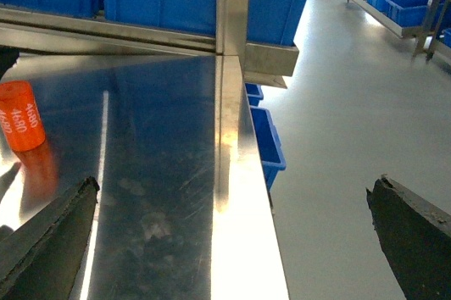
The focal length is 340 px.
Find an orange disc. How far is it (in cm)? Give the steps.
Position in the image: (13, 98)
Edge pixels: (8, 82), (28, 149)
Size in pixels = sqrt((28 - 8)^2 + (149 - 82)^2) = 70 px
Real size ≈ 9.0 cm
Distance = focal length * real size / size in pixels = 340 * 9.0 / 70 = 43.7 cm
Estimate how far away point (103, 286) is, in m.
0.289
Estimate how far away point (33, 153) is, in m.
0.445
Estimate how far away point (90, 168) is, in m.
0.423
